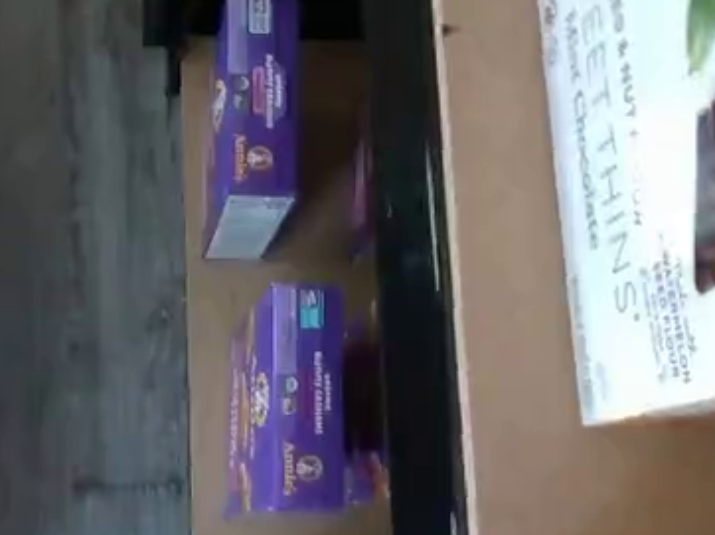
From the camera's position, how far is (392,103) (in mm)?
346

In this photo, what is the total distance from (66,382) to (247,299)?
0.526ft

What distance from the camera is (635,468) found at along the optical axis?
0.29 metres

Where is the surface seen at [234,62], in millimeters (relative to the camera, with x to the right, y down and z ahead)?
(-79, -132, 772)

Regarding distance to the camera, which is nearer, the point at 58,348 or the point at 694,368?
the point at 694,368

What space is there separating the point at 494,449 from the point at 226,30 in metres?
0.55

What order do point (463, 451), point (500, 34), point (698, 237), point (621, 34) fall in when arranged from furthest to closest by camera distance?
point (500, 34) → point (463, 451) → point (621, 34) → point (698, 237)

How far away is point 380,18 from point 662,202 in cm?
14.1

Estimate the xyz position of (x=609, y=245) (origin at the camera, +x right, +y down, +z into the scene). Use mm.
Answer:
(58, -5, 271)

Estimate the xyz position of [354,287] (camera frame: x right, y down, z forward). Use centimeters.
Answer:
(-0.2, 1.6, 96.4)

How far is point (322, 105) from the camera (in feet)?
3.27

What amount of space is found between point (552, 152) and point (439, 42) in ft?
0.14

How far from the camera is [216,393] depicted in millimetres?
927

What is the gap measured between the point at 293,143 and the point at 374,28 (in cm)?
40.6

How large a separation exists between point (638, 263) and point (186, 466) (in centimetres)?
76.4

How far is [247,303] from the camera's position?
94.2cm

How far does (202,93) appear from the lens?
0.97 meters

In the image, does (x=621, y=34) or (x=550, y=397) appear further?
(x=550, y=397)

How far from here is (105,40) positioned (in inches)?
40.98

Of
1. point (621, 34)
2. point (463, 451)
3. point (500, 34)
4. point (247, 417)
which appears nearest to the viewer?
point (621, 34)

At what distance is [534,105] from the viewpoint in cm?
30.9

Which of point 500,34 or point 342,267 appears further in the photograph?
point 342,267

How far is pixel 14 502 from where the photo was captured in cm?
94.3
